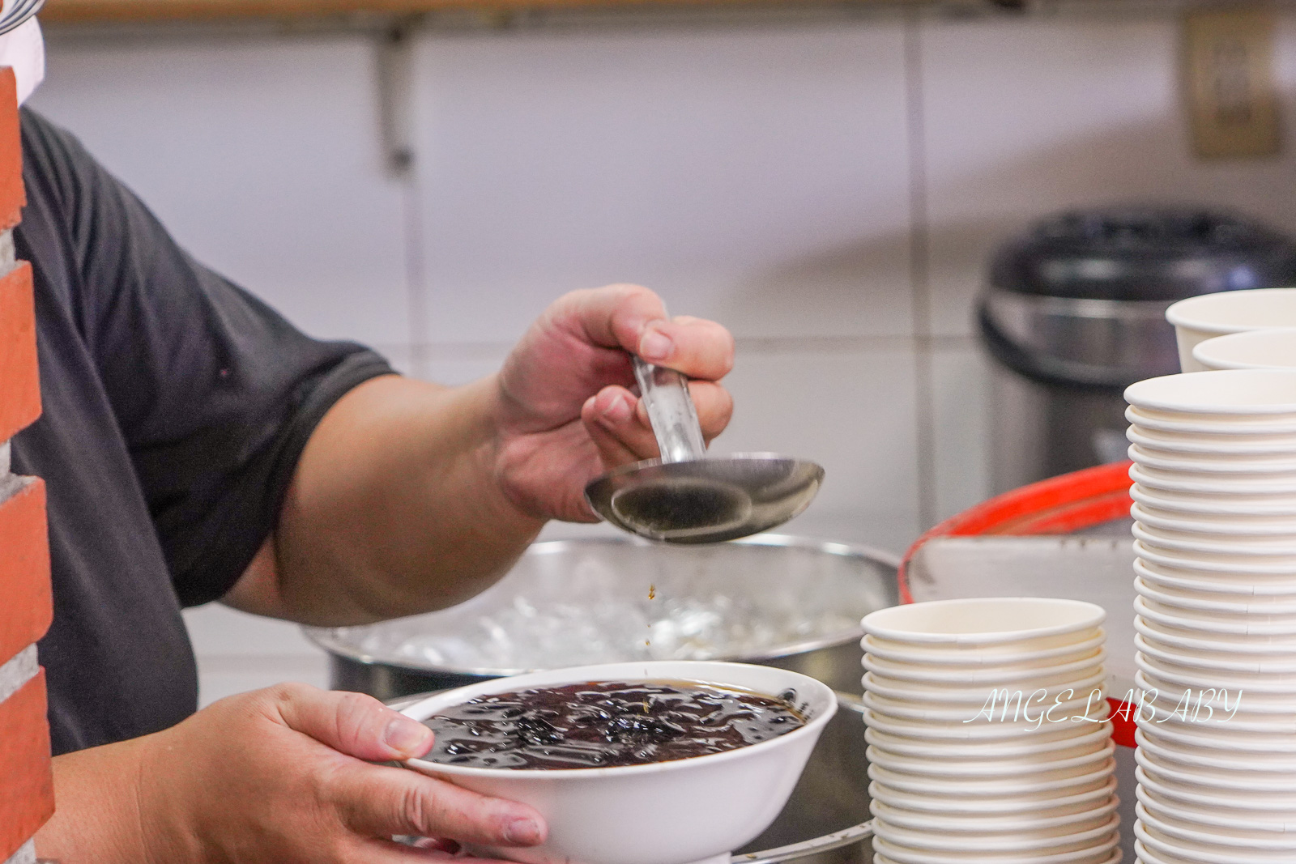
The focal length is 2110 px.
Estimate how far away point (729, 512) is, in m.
0.940
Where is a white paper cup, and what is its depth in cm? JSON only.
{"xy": [998, 784], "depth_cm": 76.3}
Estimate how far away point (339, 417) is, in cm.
117.2
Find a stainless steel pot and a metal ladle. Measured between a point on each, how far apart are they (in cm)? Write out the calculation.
Stainless steel pot: pixel (643, 602), depth ≈ 120.6 cm
Metal ladle: pixel (697, 478), depth ≈ 93.0 cm
Offset across the image ≈ 8.1 cm
Depth offset = 120.6 - 93.0 = 27.6 cm
Straight-line distance = √(offset across the image² + depth offset²) = √(8.1² + 27.6²) = 28.8 cm
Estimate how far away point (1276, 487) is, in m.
0.719
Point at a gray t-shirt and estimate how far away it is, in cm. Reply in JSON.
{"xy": [148, 436], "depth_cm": 113.5}
